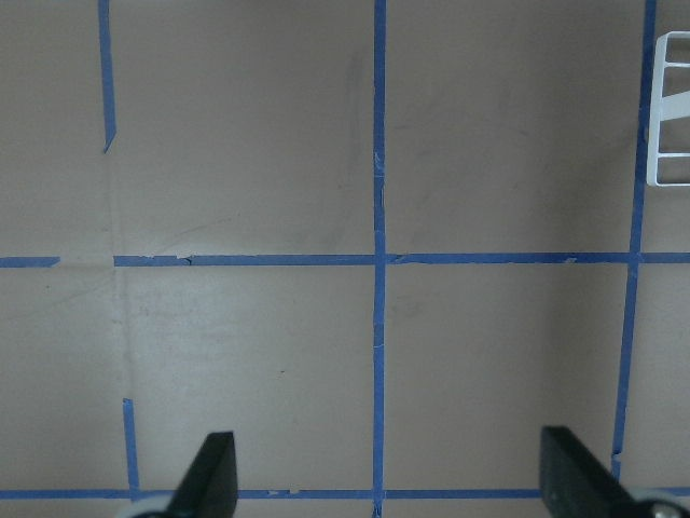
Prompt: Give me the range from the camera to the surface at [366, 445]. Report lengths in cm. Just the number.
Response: 49.8

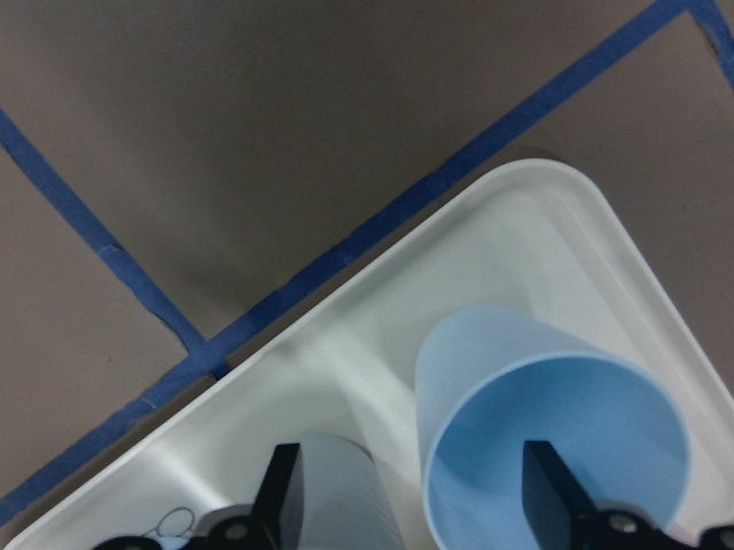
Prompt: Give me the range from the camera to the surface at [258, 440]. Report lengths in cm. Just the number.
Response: 22.9

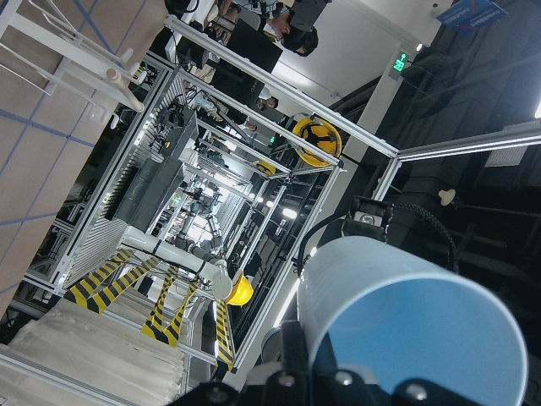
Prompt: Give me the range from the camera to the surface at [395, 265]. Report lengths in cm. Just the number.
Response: 14.6

